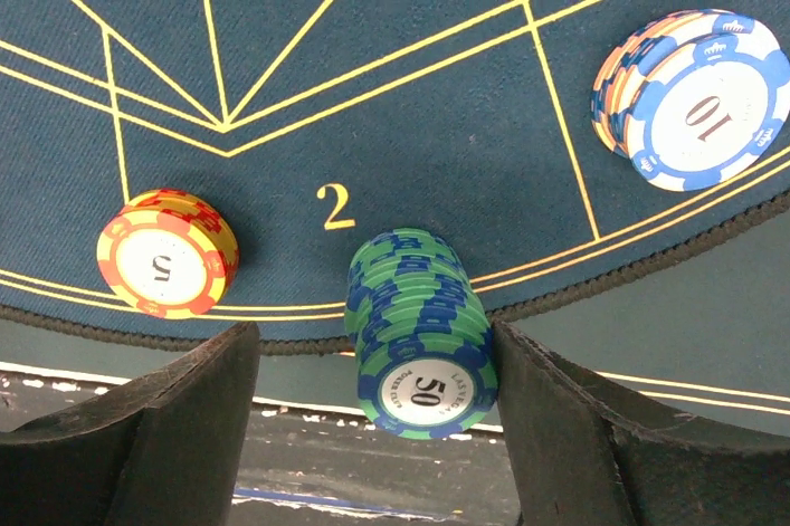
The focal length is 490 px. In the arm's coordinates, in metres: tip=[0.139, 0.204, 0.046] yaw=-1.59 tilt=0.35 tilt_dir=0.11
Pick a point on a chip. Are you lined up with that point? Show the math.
Chip: at (712, 105)
Spot straight below the gripper: (371, 360)
Error right in the picture: about 0.087 m
Error up in the picture: about 0.074 m
Picture right, in the arm's axes = (cos(yaw), sin(yaw)) = (cos(-1.59), sin(-1.59)) = (-0.019, -1.000)
Picture up, in the arm's axes = (-sin(yaw), cos(yaw)) = (1.000, -0.019)
Move = error right * picture right + error up * picture up = 0.087 * (-0.019, -1.000) + 0.074 * (1.000, -0.019) = (0.072, -0.088) m
Target = tip + move = (0.139, 0.204) + (0.072, -0.088) = (0.211, 0.116) m
Length of the move = sqrt(0.072^2 + (-0.088)^2) = 0.114 m
Lined up (within 0.02 m)? 0.114 >= 0.02, so no
